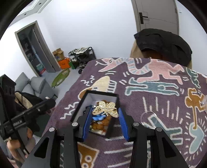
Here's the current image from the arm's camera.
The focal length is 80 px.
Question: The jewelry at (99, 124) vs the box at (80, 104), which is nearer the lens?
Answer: The jewelry

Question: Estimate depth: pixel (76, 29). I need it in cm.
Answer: Around 137.7 centimetres

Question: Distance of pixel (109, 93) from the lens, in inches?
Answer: Around 8.7 inches

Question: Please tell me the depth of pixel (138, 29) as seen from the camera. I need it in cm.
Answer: Around 105.9 centimetres

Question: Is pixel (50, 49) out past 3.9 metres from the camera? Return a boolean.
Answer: False

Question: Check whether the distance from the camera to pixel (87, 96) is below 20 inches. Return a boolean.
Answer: True

